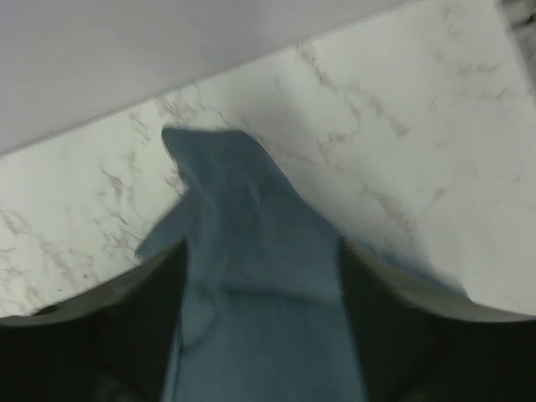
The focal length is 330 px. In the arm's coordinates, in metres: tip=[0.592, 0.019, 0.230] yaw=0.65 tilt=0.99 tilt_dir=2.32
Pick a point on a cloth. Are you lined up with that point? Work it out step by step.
Cloth: at (252, 193)
Where the gripper would land, going straight down: (292, 242)
Gap right in the picture ≈ -0.040 m
Gap up in the picture ≈ 0.051 m
Picture right, in the arm's axes = (cos(yaw), sin(yaw)) = (cos(0.65), sin(0.65)) = (0.796, 0.605)
Picture up, in the arm's axes = (-sin(yaw), cos(yaw)) = (-0.605, 0.796)
Move = gap right · picture right + gap up · picture up = -0.040 · (0.796, 0.605) + 0.051 · (-0.605, 0.796) = (-0.063, 0.016) m
Target = tip + move = (0.592, 0.019) + (-0.063, 0.016) = (0.529, 0.035) m
Distance to move = √((-0.063)² + 0.016²) = 0.065 m
Lined up (within 0.02 m)? 0.065 ≥ 0.02, so no
